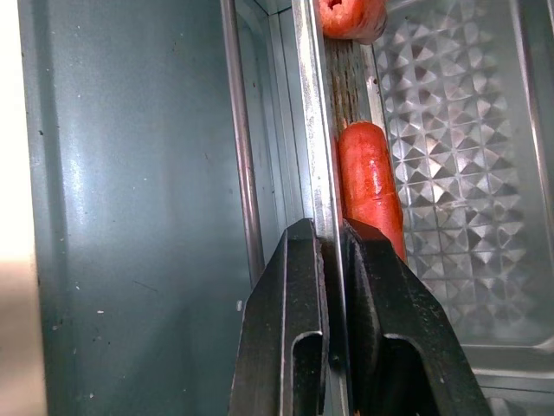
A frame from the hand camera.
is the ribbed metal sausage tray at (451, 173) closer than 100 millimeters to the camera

no

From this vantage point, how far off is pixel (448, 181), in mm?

227 millimeters

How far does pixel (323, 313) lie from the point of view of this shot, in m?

0.061 meters

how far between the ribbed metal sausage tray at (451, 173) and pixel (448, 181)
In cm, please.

0.5 centimeters

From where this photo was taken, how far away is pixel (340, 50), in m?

0.135 meters

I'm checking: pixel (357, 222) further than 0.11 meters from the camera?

no

